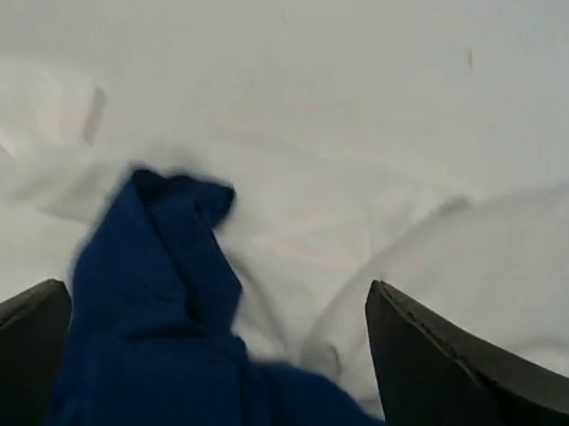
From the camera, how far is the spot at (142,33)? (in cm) 39.9 cm or so.
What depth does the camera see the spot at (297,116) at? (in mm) Approximately 359 mm.
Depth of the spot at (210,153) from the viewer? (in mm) The spot at (210,153) sits about 322 mm away.
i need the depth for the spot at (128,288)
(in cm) The spot at (128,288) sits about 28.2 cm away.
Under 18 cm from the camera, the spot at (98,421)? no
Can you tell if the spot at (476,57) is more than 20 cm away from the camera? yes
